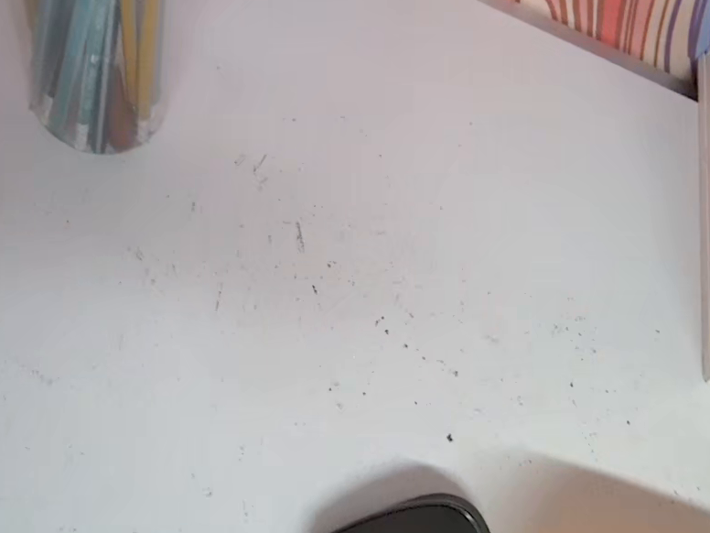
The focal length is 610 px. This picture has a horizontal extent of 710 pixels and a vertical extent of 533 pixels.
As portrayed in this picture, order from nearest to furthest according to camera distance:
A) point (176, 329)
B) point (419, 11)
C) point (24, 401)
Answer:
1. point (24, 401)
2. point (176, 329)
3. point (419, 11)

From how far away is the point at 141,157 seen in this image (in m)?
0.329

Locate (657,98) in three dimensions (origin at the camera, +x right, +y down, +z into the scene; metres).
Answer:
(0.224, -0.114, 0.483)

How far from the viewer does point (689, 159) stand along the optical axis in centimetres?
47.2

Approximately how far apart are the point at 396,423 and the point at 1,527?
19.2 centimetres

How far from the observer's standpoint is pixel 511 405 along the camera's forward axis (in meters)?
0.352

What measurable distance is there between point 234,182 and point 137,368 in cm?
11.0

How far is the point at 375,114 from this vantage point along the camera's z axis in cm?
39.2

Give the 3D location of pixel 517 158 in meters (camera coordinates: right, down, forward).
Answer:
(0.106, -0.064, 0.417)

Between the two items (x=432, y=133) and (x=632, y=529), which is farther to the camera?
(x=432, y=133)

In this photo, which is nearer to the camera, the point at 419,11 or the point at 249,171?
the point at 249,171

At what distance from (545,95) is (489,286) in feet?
0.484

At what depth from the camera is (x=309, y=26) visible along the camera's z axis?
0.398 metres

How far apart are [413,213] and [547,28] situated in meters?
0.202

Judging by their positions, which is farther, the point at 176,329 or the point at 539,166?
the point at 539,166

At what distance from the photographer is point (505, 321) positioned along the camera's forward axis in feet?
1.215

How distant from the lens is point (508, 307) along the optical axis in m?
0.375

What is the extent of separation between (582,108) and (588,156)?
0.035 metres

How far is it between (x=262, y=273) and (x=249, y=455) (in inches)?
3.57

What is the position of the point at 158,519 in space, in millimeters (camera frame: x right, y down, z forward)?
(-90, 110, 270)

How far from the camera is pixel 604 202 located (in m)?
0.430

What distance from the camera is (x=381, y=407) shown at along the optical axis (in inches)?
12.82

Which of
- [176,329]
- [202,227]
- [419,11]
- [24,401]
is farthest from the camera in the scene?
[419,11]
